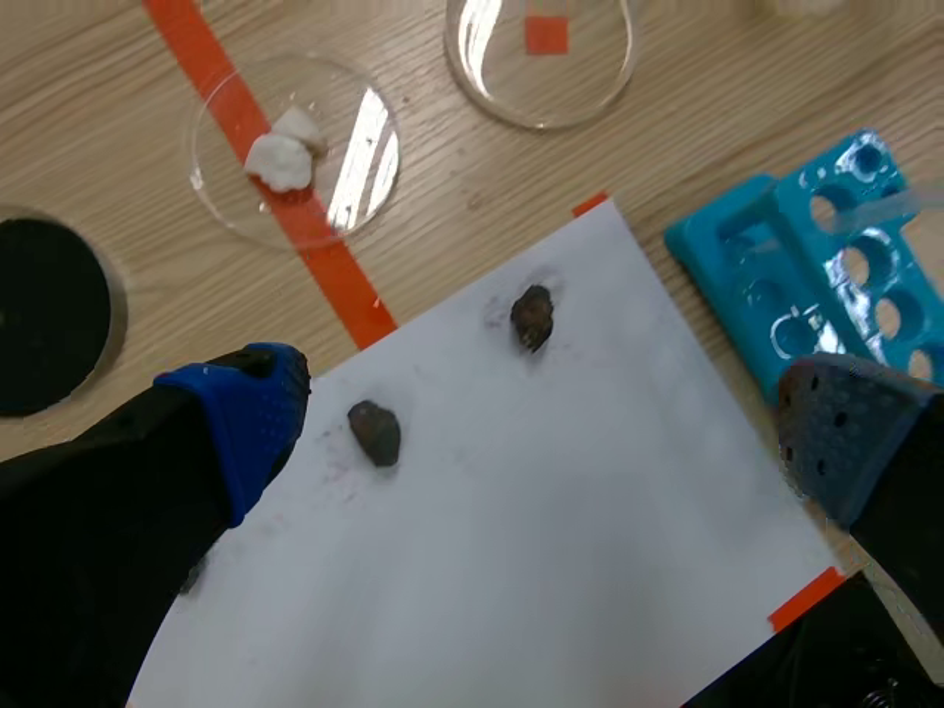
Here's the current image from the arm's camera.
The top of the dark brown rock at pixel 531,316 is 20 mm above the tabletop.
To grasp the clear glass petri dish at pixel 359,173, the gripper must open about 93 mm.
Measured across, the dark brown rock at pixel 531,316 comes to 18 mm.
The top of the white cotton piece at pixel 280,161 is 15 mm above the tabletop.
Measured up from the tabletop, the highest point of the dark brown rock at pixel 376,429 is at 17 mm.
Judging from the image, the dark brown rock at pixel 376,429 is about 29 mm long.
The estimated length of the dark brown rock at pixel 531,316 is 28 mm.
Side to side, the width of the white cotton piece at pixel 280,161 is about 27 mm.
